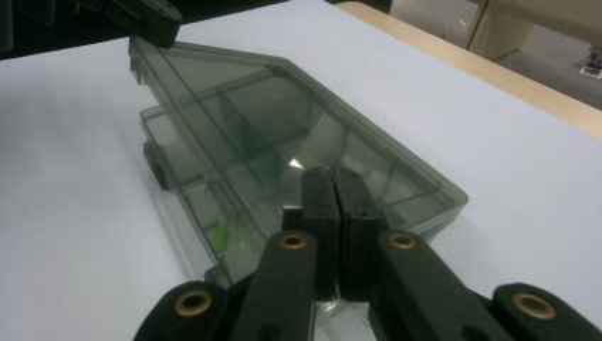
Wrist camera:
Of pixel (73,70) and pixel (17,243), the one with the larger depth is pixel (73,70).
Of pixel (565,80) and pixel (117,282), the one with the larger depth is pixel (565,80).
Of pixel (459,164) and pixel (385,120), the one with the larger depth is pixel (385,120).
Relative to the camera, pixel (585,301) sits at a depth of 0.183 m.
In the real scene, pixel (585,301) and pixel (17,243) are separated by 0.358 m, point to point.
